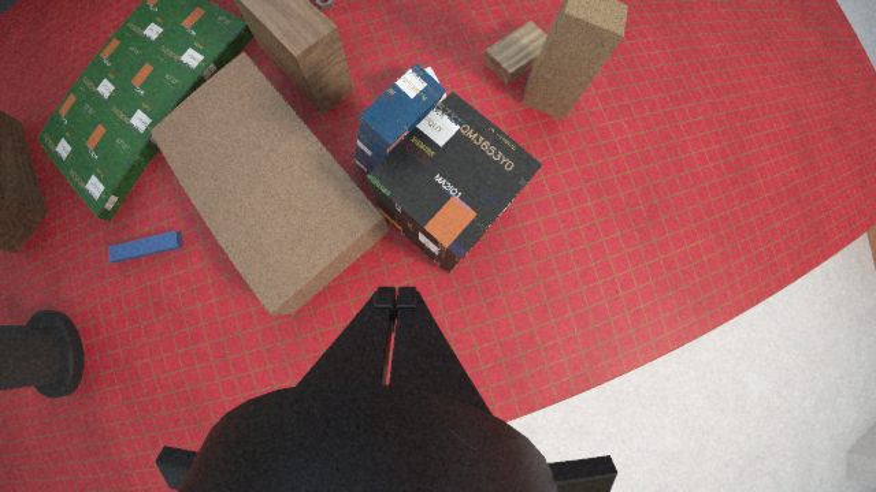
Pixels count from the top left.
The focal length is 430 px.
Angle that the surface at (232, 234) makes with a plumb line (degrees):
90
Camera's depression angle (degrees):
81
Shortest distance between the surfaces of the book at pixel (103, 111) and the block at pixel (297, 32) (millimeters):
16
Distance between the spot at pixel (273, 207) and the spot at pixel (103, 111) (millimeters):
251
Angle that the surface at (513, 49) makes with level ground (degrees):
0
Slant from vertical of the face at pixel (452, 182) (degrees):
90
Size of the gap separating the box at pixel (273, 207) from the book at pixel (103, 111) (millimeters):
26
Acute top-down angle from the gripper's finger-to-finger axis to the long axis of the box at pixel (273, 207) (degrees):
50
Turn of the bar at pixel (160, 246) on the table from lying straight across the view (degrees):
10
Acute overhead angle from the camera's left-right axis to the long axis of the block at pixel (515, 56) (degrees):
41
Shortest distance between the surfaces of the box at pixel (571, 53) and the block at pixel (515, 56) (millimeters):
6
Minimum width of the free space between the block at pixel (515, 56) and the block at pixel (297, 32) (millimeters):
120
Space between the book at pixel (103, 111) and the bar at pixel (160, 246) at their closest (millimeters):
28
